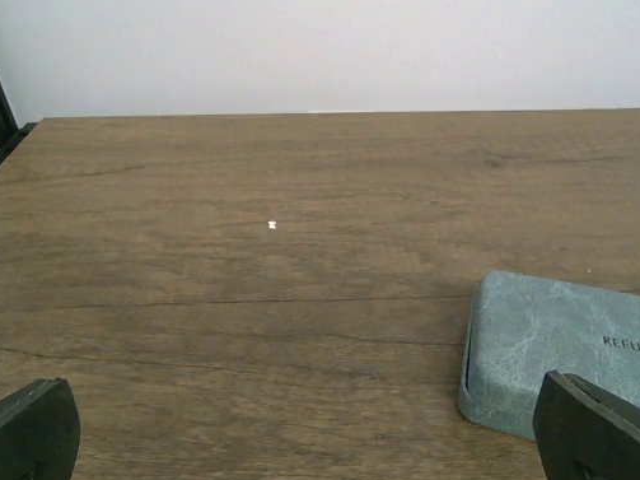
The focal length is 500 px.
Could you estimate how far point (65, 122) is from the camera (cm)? 43.9
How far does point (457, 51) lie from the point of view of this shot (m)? 0.447
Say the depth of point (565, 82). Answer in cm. 47.1
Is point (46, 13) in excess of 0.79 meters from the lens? No
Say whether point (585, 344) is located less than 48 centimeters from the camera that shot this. Yes
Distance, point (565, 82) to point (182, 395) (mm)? 443
